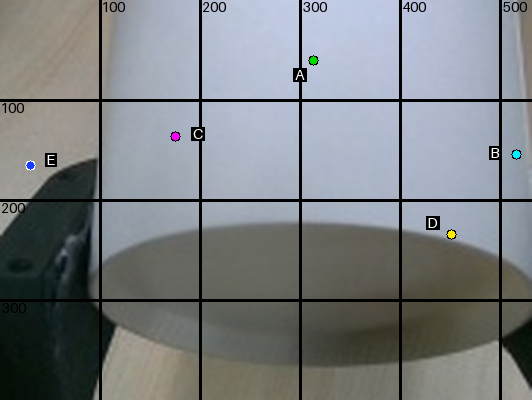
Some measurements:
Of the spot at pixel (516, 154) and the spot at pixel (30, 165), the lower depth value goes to the spot at pixel (516, 154).
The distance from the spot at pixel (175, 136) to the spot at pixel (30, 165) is five inches.
